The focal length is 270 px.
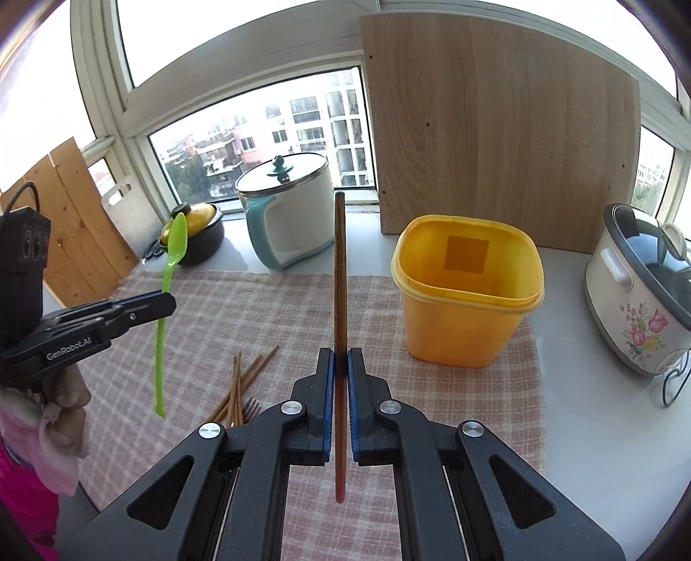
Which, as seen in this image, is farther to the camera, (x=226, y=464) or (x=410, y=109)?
(x=410, y=109)

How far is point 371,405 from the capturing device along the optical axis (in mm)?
82

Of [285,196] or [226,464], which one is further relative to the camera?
[285,196]

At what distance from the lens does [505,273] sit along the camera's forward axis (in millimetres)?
271

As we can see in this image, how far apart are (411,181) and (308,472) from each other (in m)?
0.451

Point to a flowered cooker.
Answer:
[639, 298]

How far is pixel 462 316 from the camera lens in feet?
0.685

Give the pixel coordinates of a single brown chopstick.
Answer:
[339,268]

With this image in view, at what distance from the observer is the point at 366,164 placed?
1.806ft

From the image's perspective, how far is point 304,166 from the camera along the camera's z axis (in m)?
0.416

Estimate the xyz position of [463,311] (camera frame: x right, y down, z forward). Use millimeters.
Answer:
(102, 20, 204)

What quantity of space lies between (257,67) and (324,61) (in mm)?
128

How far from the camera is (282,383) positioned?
0.319m

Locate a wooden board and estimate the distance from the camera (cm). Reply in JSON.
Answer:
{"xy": [497, 130], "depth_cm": 31.5}

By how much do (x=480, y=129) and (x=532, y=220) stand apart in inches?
7.57

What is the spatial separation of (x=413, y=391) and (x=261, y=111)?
61.9cm

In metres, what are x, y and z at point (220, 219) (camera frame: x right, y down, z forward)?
(-0.259, -0.146, 0.518)

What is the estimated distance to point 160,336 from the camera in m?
0.181

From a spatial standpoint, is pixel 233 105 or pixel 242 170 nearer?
pixel 233 105

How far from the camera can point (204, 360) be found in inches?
14.10
